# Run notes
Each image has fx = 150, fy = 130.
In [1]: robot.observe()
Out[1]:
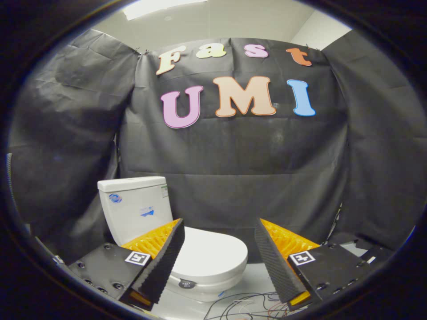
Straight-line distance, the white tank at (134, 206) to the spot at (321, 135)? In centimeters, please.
Around 107.3 cm.
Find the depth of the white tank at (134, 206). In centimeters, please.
Around 51.1 cm.
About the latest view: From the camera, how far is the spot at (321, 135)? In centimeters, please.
Around 69.6 cm.
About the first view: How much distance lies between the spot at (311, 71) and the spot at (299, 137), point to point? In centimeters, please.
Around 62.7 cm.
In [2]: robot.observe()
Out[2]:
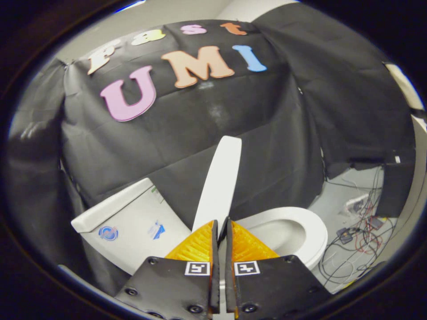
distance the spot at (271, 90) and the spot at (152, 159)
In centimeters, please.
Around 81.5 cm.
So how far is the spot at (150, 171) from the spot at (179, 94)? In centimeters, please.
Around 44.8 cm.
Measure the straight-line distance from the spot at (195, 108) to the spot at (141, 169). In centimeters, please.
Around 42.3 cm.
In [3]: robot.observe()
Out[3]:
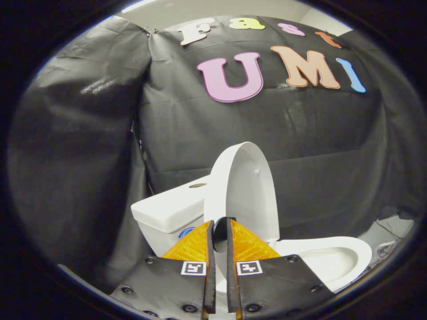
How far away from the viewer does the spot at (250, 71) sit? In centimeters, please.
Around 54.4 cm.
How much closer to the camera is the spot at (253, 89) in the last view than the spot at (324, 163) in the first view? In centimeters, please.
14.0 cm.
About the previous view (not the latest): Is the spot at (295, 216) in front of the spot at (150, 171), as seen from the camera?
Yes.
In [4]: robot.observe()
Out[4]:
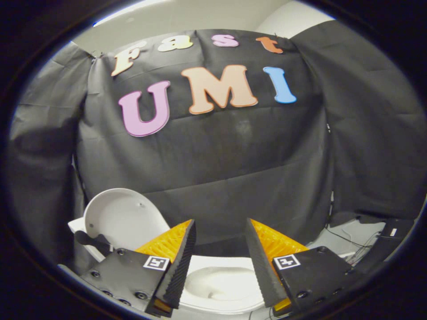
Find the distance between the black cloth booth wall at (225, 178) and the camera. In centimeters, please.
Around 68.3 cm.
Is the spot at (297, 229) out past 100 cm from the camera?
No.
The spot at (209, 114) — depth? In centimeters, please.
Around 65.9 cm.
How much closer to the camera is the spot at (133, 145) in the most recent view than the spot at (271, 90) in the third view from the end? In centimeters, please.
10.0 cm.
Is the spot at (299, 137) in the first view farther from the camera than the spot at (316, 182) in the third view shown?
Yes.
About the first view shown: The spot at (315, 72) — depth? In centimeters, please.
Around 66.1 cm.
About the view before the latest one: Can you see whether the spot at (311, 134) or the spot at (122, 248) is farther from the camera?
The spot at (311, 134).
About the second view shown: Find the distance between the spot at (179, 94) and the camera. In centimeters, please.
Around 64.2 cm.
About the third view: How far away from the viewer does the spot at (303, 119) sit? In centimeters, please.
Around 53.3 cm.
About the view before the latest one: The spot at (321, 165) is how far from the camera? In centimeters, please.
Around 53.9 cm.
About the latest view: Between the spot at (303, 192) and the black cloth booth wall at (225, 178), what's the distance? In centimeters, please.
Around 47.2 cm.
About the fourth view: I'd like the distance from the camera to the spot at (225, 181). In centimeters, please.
Around 68.3 cm.
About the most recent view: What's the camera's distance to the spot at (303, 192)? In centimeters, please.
Around 70.0 cm.
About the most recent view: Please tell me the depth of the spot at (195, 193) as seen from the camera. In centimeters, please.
Around 67.5 cm.
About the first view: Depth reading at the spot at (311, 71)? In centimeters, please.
Around 66.7 cm.
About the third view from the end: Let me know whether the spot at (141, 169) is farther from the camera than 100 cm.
No.
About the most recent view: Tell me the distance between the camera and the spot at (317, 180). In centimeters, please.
Around 68.4 cm.
